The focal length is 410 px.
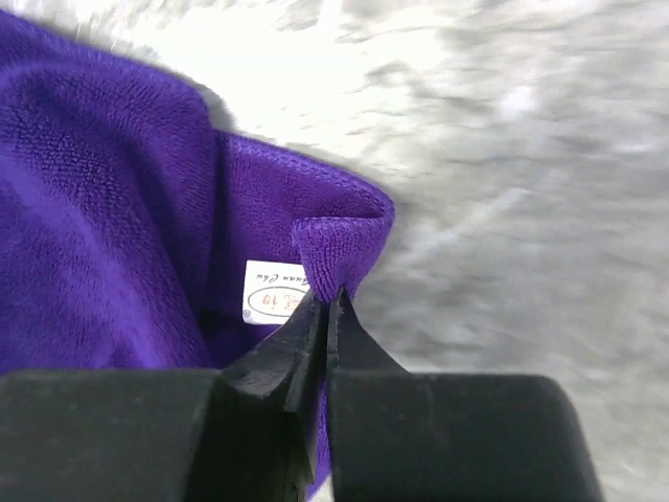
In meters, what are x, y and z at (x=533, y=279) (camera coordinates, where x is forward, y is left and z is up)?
(0.152, -0.071, -0.011)

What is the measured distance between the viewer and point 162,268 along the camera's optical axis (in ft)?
0.456

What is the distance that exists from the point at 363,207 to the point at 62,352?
13.4 cm

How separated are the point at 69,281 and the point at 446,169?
147 millimetres

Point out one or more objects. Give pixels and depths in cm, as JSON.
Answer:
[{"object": "white label", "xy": [274, 298], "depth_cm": 15.4}, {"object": "cloth", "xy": [106, 188], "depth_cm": 13.2}]

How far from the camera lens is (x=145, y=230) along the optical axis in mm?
137

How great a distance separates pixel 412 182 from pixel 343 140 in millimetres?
28

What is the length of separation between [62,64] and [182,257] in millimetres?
74

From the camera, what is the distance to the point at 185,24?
13.8 cm

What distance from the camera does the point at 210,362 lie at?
149 millimetres

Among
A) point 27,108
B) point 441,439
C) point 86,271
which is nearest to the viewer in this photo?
point 441,439

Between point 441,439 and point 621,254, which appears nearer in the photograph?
point 441,439

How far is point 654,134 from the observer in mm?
135

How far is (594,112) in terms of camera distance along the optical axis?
0.443 feet

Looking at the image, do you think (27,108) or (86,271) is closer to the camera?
(27,108)

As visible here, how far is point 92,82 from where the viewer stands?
0.133m

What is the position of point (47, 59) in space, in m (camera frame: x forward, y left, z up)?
(0.137, 0.100, 0.064)

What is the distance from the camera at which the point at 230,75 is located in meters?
0.142
